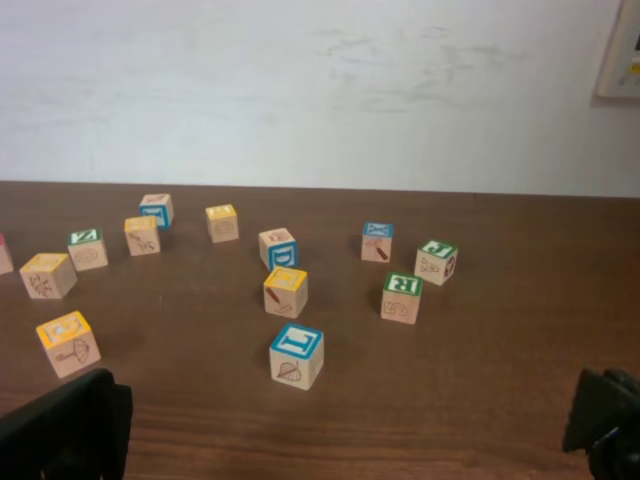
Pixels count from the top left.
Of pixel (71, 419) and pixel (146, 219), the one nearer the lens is pixel (71, 419).
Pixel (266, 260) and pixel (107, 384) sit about 367 mm from each other.
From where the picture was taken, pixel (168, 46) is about 557 mm away.
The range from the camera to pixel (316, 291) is 416 mm.
